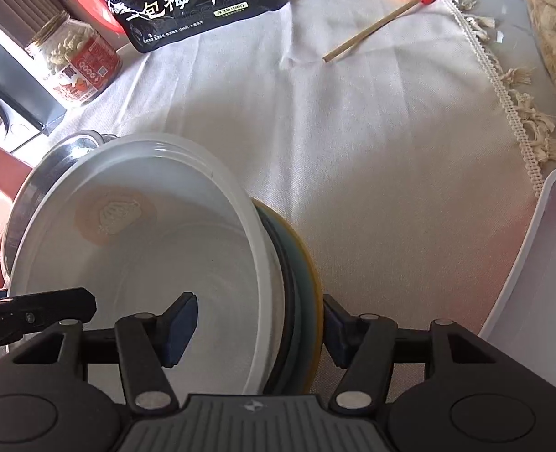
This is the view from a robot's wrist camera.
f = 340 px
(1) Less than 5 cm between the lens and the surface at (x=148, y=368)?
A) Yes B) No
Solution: B) No
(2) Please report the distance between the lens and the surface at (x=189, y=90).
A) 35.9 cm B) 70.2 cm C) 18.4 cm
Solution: A) 35.9 cm
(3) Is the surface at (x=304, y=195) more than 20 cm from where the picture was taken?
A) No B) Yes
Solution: B) Yes
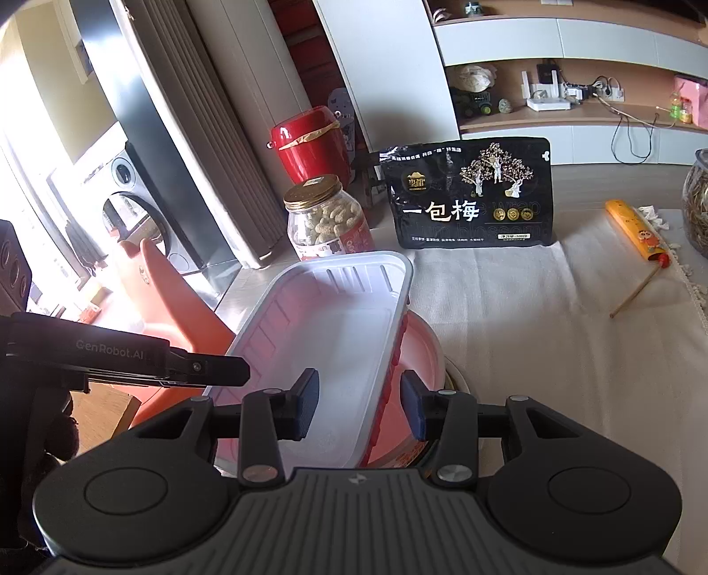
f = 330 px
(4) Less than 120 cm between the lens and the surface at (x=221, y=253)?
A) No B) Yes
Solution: A) No
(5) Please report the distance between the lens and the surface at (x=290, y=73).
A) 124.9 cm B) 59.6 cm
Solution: A) 124.9 cm
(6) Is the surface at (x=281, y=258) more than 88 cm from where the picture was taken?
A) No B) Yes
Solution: B) Yes
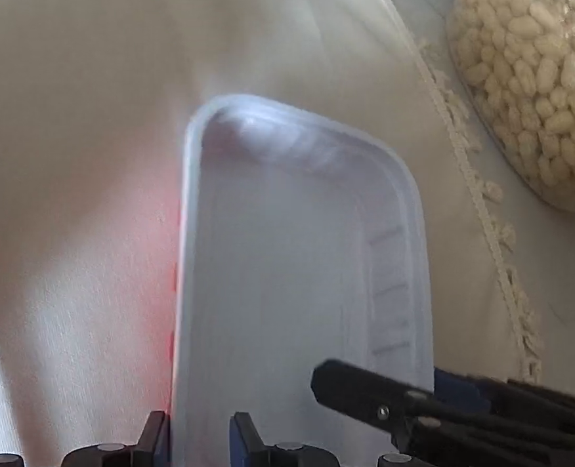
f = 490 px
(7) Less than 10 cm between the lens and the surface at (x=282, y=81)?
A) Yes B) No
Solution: B) No
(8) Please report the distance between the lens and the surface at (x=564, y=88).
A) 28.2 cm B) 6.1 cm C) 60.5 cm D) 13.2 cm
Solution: A) 28.2 cm
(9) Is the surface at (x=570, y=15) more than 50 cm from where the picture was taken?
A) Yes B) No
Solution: B) No
